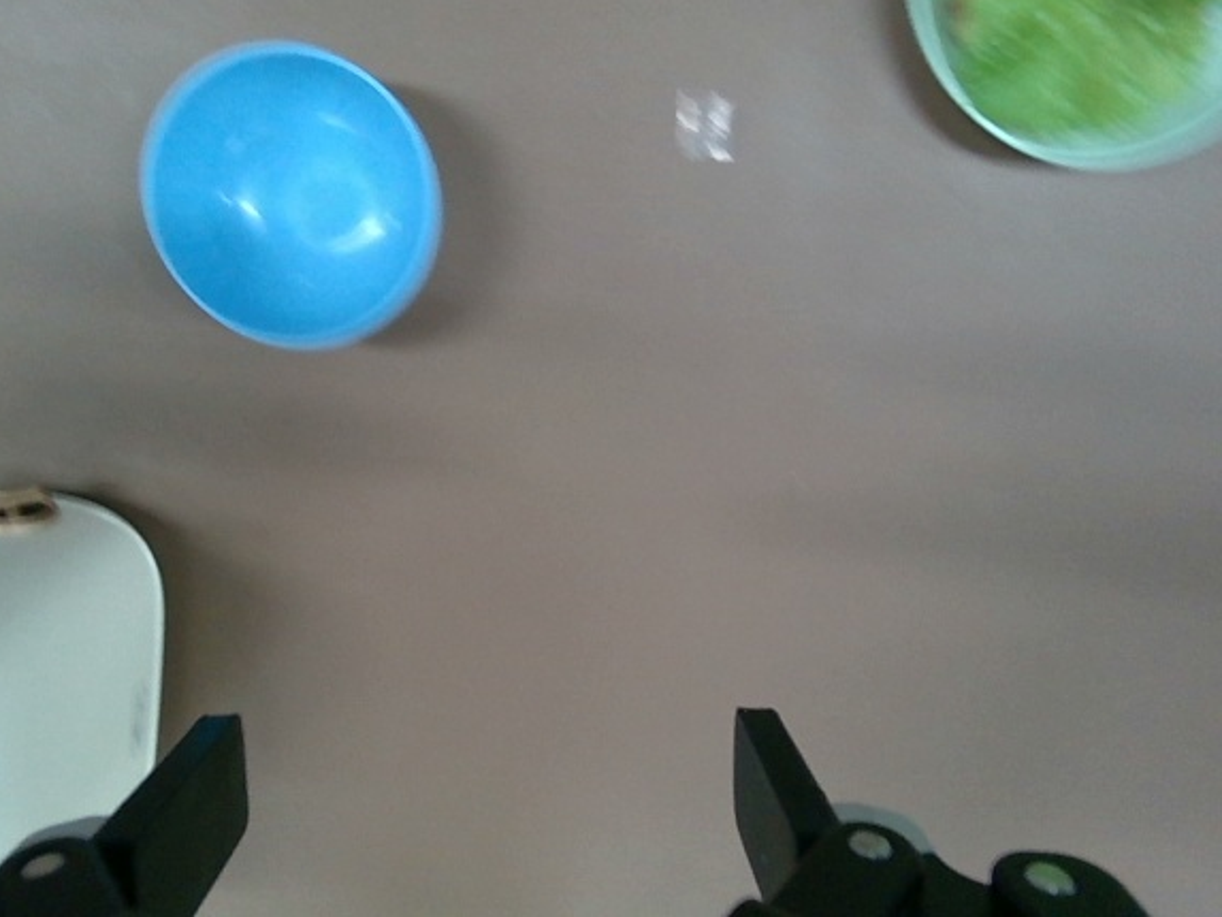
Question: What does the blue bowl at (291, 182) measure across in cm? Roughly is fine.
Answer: Approximately 14 centimeters

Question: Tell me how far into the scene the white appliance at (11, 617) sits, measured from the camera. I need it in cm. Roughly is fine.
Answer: Approximately 37 centimeters

